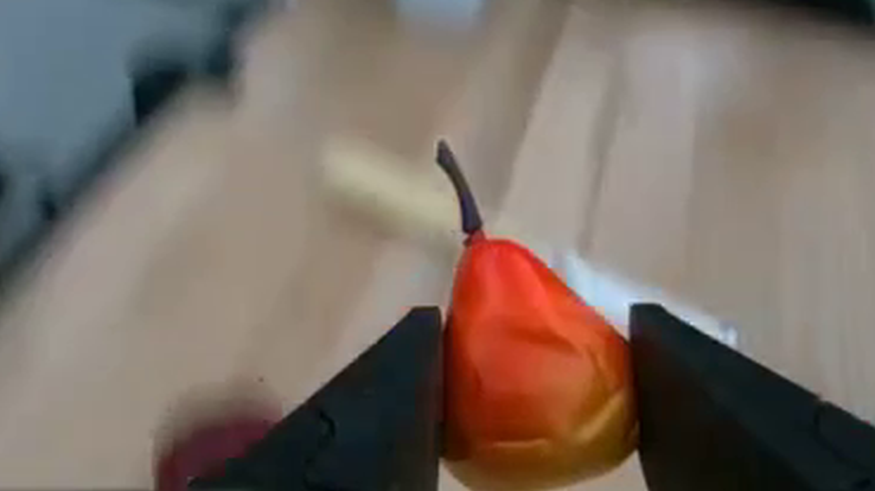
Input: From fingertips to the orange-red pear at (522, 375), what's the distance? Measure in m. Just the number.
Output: 0.013
